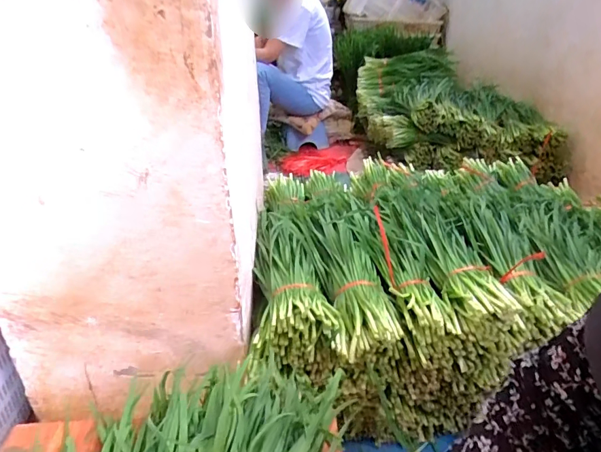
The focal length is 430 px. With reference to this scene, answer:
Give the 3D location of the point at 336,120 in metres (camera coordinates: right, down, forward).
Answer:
(0.179, -0.528, 2.180)

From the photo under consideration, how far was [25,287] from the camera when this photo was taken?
64.8cm

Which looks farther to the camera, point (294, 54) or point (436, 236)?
point (294, 54)

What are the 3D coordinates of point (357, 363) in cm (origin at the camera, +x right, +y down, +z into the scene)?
(8.9, 21.6, 68.4)

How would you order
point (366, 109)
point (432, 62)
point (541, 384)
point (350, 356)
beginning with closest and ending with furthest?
point (541, 384) < point (350, 356) < point (366, 109) < point (432, 62)

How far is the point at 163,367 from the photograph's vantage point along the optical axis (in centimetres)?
74.6

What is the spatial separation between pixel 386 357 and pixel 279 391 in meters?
0.218

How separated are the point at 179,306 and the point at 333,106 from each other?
61.18 inches

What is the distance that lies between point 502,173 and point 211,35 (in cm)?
101.7

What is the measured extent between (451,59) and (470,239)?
5.902 feet

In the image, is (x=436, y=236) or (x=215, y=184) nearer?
(x=215, y=184)

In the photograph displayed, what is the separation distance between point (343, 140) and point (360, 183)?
1.001 m

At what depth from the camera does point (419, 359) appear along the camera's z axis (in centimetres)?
69.3

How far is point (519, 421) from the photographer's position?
330mm

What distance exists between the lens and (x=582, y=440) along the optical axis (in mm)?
313

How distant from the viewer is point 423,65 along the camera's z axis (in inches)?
89.96

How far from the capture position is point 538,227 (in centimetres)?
100.9

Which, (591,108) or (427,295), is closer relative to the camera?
(427,295)

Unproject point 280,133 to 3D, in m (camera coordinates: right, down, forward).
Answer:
(-0.093, -0.431, 2.016)

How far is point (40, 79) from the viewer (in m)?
0.525

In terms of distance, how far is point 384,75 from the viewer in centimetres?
222.8

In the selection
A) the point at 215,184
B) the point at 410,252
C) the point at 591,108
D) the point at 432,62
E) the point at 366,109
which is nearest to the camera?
the point at 215,184

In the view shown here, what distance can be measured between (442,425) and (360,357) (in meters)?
0.266
